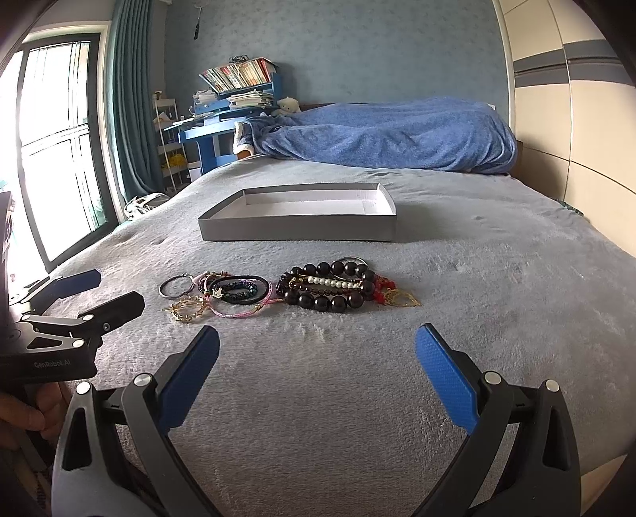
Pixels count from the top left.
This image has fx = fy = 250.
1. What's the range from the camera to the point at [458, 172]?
86.4 centimetres
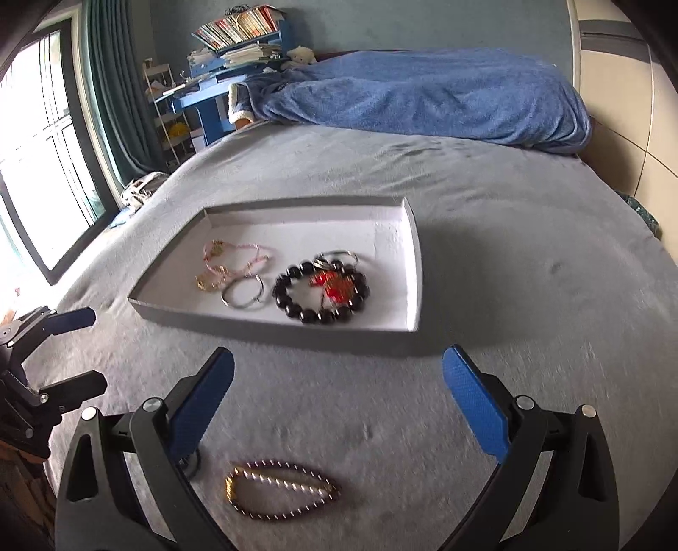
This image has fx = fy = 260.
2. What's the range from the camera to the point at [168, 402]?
6.7 centimetres
